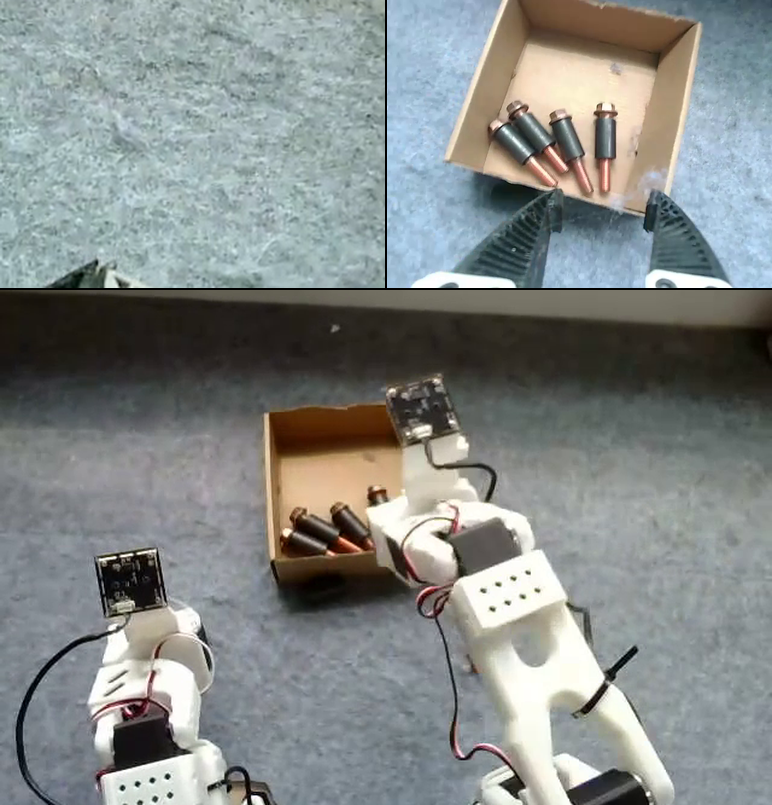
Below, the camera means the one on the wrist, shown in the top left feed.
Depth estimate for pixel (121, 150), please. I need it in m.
0.187 metres
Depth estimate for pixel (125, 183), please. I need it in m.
0.182 metres
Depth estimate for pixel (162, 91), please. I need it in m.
0.197 metres
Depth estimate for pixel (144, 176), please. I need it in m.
0.183 metres
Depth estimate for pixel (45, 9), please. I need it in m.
0.210 metres
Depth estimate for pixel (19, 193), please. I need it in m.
0.180 metres
